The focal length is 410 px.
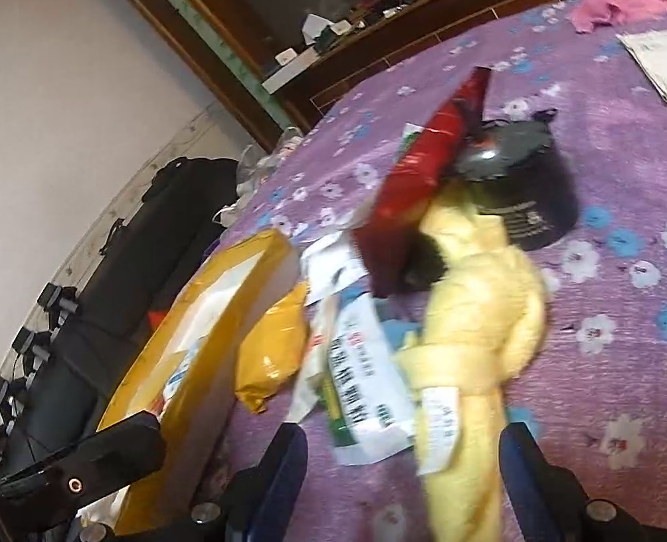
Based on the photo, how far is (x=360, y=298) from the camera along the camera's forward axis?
0.211 m

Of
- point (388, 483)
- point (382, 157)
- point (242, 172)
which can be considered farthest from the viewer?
point (242, 172)

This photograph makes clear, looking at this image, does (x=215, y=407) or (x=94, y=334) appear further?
(x=94, y=334)

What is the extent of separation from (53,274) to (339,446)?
1.507 metres

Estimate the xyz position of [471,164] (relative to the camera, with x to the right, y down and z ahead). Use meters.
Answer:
(0.071, -0.058, 0.204)

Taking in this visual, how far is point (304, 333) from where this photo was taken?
0.810 ft

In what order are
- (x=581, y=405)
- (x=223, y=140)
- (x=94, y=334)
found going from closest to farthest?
(x=581, y=405) < (x=94, y=334) < (x=223, y=140)

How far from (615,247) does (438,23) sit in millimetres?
1198

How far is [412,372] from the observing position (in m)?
0.154

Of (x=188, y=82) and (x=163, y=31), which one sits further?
(x=188, y=82)

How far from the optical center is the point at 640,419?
0.355 feet

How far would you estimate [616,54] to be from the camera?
0.983 ft

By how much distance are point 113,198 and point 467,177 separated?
1638mm

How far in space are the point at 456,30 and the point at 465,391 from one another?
1263mm

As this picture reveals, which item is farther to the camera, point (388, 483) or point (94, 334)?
point (94, 334)

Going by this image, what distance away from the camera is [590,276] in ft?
0.549

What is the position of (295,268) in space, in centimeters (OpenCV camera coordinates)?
(-3.4, -0.3, 37.0)

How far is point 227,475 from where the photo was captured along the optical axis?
24.2 centimetres

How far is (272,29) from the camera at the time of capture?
150.9 cm

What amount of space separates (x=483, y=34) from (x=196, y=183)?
4.015 ft

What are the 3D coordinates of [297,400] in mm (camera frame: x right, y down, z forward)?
(-23, 75, 232)

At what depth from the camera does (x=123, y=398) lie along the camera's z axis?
38.5cm

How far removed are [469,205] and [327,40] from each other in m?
1.363
